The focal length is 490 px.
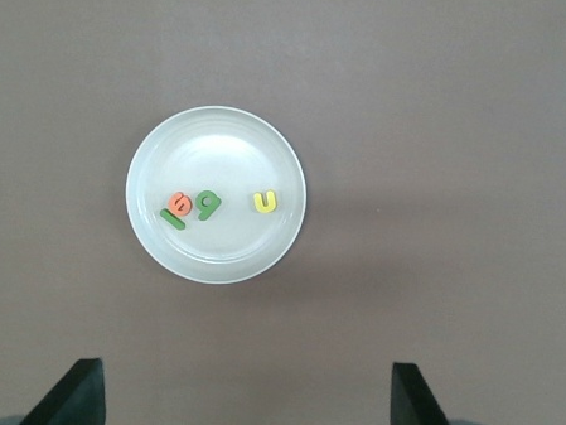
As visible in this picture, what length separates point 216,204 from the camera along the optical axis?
551mm

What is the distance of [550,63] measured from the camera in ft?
1.733

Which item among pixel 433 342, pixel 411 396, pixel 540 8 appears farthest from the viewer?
pixel 433 342

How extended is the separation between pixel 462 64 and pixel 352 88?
0.123 meters

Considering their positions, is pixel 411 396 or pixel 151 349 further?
pixel 151 349

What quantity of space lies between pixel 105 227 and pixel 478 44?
468mm

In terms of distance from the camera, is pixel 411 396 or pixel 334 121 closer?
pixel 411 396

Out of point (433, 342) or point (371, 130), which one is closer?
point (371, 130)

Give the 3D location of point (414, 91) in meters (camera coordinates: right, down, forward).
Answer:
(0.145, -0.134, 0.535)

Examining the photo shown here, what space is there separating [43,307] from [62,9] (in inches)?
13.53

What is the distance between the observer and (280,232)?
55.1cm

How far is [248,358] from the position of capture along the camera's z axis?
59.5 cm

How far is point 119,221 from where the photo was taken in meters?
0.565

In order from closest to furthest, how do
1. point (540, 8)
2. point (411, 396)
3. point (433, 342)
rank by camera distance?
point (411, 396) < point (540, 8) < point (433, 342)

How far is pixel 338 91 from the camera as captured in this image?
536 millimetres

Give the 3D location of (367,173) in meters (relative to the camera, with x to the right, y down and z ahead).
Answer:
(0.096, -0.045, 0.552)

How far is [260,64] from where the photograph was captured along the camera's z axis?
0.531 meters

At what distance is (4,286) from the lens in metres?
0.582

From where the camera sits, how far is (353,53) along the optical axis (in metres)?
0.528

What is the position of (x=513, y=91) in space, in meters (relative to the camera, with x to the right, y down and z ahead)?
(0.256, -0.135, 0.534)

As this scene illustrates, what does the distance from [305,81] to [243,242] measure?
194 millimetres

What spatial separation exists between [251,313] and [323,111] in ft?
0.820

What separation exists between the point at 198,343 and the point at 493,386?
36.1 cm
